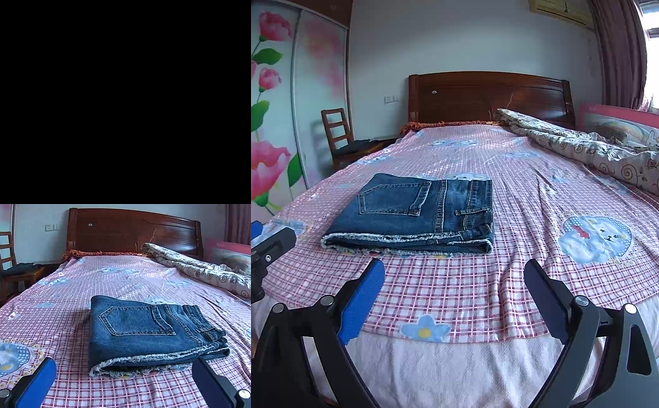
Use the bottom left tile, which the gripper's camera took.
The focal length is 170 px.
What's the depth to the folded denim pants near (150, 333), in cm? Answer: Approximately 29.0 cm.
depth of the surface at (4, 232)
Report lengths in cm. Answer: Estimated at 115.5 cm.
What's the straight distance from the checked bedsheet near (123, 402) over to the folded denim pants near (150, 333), in cm? Answer: Roughly 13.5 cm in a straight line.
distance from camera to the surface at (195, 227), in cm? Answer: Looks like 197.9 cm.
Tell me the distance from the viewpoint to the surface at (132, 398). Report lengths in cm. Answer: I'd estimate 19.0 cm.
Who is nearer to the camera, the surface at (203, 378) or the checked bedsheet near (123, 402)? Answer: The surface at (203, 378), it seems.
